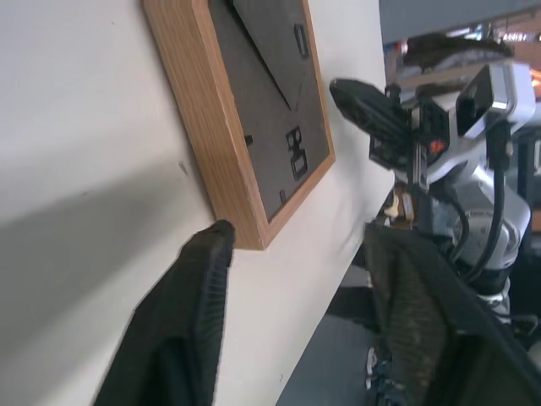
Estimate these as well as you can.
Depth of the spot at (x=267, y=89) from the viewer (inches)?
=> approx. 6 in
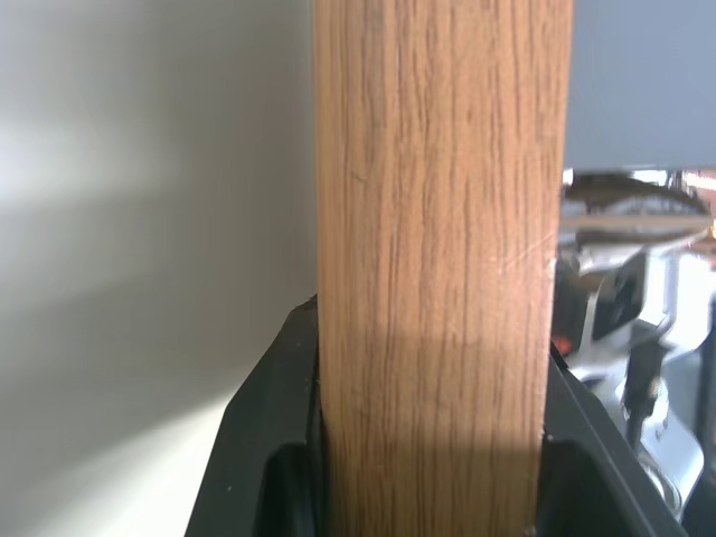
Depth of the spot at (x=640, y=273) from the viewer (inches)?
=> approx. 8 in
